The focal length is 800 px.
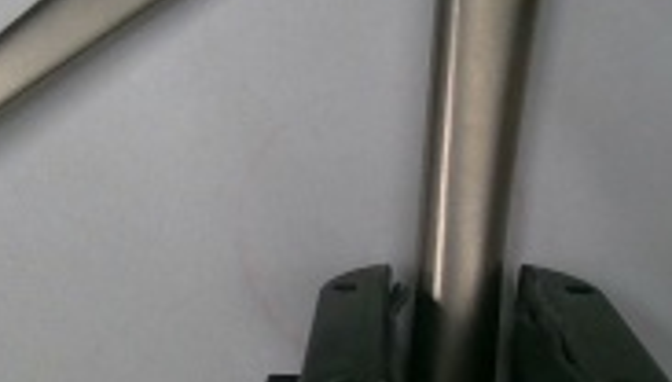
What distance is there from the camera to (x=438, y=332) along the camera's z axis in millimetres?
89

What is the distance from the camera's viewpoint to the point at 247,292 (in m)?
0.109

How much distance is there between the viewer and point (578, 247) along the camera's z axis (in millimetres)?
107

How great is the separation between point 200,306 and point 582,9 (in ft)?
0.216

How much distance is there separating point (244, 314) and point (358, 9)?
4.4cm

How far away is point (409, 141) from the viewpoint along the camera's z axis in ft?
0.359

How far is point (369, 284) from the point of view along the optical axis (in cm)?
8.9

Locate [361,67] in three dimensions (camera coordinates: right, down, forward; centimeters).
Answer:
(0.4, -1.6, 11.1)

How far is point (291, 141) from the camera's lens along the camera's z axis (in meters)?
0.111

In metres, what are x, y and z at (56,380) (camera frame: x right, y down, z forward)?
(-0.038, 0.026, 0.110)

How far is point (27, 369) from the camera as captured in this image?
0.362 ft

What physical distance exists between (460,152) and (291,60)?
27 mm

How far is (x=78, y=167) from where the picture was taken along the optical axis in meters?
0.112

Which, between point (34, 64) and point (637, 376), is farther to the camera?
point (34, 64)

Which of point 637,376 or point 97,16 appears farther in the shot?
point 97,16

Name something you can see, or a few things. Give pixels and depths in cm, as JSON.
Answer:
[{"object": "knife", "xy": [479, 108], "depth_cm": 10.4}]

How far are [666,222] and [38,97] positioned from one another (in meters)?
0.087
